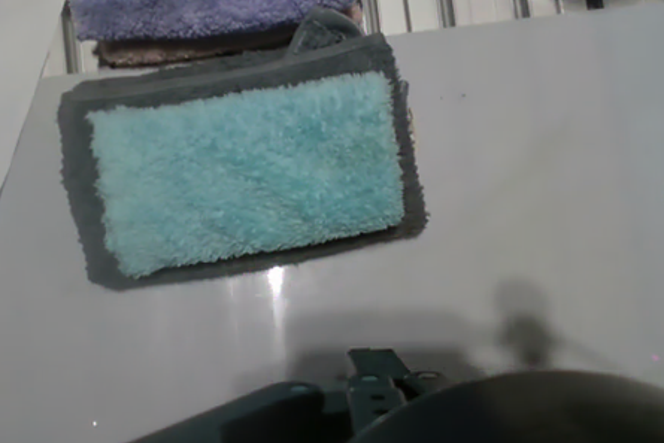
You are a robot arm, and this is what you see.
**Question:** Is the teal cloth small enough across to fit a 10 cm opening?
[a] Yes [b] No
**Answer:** [a] Yes

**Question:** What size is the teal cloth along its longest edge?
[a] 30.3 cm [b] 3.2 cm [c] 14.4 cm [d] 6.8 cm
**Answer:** [c] 14.4 cm

